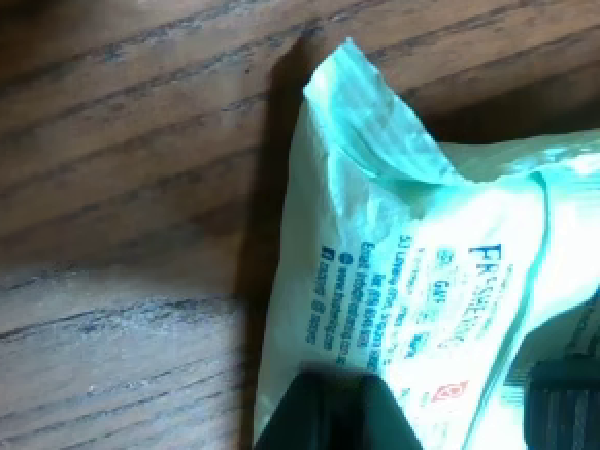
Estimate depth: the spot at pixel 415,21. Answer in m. roughly 0.086 m
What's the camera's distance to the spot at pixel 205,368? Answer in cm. roughly 10.8 cm
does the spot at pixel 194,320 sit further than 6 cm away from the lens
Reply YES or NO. YES
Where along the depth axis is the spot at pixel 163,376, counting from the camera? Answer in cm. roughly 10.6 cm
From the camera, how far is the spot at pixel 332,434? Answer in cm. roughly 8.4 cm
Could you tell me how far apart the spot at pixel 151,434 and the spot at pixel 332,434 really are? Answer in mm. roughly 41 mm
